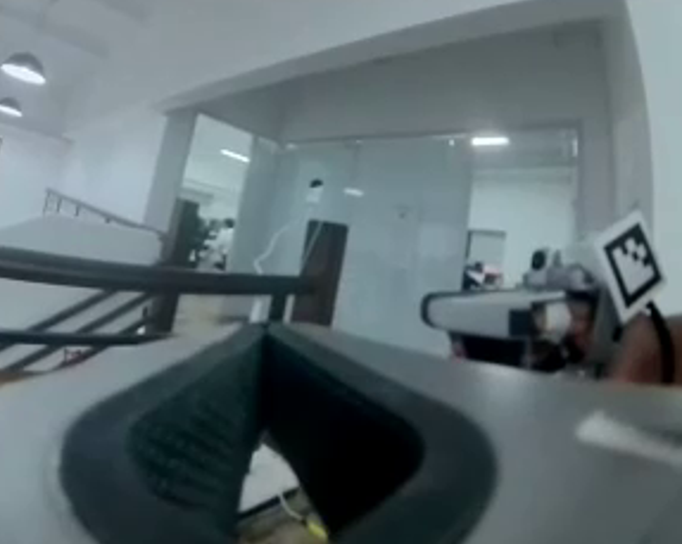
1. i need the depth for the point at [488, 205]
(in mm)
3505 millimetres
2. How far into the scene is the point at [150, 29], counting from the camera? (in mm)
3201 millimetres
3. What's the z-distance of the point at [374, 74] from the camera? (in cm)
383.2 centimetres
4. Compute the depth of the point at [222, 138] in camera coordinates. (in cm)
458.4 centimetres
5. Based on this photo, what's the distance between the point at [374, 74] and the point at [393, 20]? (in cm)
263.2 centimetres
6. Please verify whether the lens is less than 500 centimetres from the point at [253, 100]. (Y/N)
Y
